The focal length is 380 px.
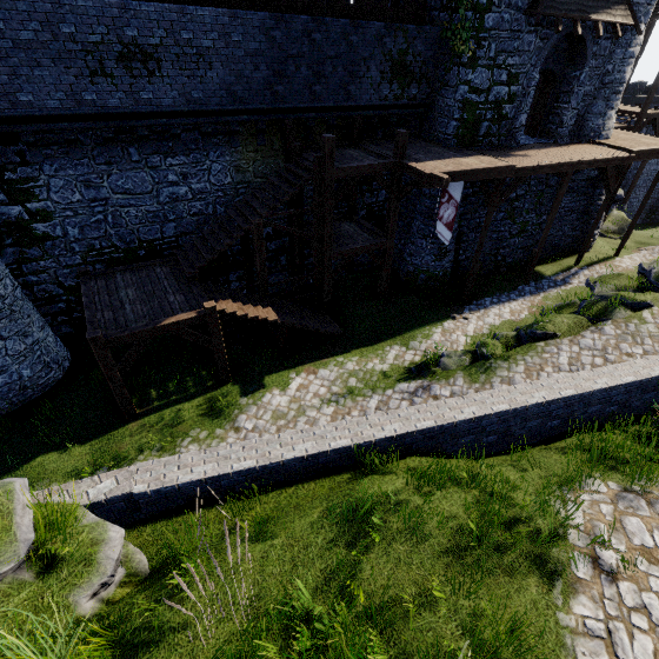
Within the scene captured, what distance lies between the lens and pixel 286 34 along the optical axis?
1274 cm

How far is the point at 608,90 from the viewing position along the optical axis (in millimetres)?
17631

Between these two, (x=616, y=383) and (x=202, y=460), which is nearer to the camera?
(x=202, y=460)

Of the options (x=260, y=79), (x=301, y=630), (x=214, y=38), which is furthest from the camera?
(x=260, y=79)

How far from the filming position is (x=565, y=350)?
1219 cm

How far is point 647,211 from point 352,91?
105ft

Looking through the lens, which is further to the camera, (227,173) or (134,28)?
(227,173)

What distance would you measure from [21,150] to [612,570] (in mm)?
16483

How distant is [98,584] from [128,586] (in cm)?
42

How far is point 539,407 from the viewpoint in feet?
22.5

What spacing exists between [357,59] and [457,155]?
5173mm

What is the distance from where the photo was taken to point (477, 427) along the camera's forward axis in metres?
6.68

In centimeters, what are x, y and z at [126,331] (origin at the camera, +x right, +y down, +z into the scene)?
(-543, 6, 1039)

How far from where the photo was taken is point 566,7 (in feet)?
46.0

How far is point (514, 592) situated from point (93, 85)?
49.3 feet

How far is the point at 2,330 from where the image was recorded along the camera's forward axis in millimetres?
11319

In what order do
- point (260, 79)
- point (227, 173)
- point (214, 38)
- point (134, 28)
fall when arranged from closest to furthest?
point (134, 28) → point (214, 38) → point (260, 79) → point (227, 173)

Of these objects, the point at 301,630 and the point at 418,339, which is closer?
the point at 301,630

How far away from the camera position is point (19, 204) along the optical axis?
12158 mm

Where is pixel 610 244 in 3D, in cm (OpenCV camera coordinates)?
(1855, -560, 2416)

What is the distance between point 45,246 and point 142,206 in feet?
11.0

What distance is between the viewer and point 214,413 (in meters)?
12.2

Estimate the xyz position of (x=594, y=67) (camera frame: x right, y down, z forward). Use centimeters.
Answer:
(1202, -1181, 1676)
